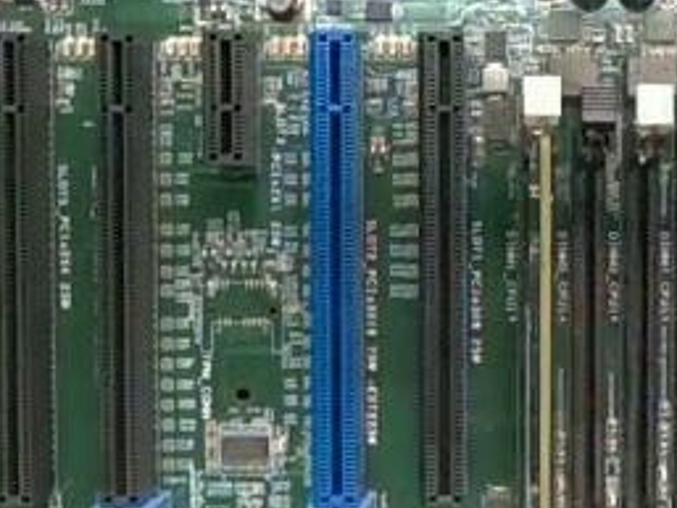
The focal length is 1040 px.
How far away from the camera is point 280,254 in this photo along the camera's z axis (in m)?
0.21

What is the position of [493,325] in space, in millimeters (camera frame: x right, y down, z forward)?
(31, 14, 204)

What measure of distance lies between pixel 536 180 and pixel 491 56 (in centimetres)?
2.6

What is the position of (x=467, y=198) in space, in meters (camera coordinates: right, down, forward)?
(0.026, -0.011, 0.203)

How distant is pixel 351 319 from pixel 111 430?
5.1 centimetres

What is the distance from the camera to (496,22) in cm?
20.4

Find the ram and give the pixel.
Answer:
(546, 319)

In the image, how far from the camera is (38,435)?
0.690 feet

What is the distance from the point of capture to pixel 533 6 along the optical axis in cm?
20.3

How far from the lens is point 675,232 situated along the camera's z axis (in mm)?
197

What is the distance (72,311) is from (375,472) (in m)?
0.07

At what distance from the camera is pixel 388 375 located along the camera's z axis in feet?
0.68

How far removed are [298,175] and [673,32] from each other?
0.260 feet

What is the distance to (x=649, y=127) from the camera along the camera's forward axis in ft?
0.60

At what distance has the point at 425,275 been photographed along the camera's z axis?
0.20 m
